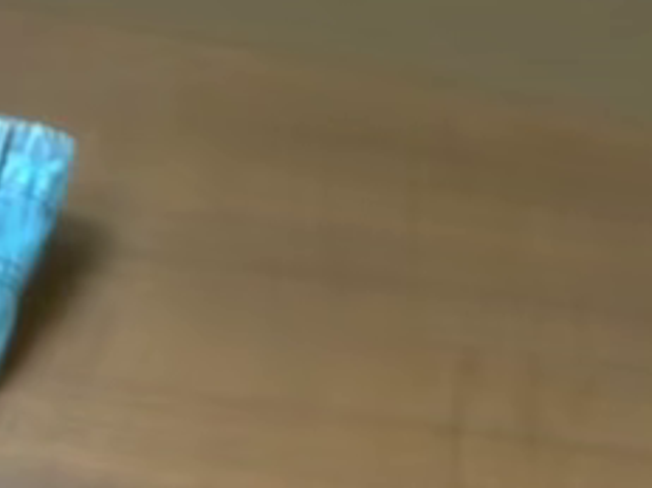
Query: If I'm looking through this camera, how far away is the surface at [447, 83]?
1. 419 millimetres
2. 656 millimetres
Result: 2
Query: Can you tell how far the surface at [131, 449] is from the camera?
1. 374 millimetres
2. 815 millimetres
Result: 1
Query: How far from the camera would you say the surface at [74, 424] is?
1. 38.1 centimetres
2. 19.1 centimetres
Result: 1
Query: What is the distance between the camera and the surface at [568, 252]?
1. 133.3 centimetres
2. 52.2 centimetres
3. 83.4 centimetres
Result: 2
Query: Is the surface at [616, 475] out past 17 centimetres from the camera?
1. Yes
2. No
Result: 1
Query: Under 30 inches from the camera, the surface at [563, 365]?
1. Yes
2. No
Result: 1
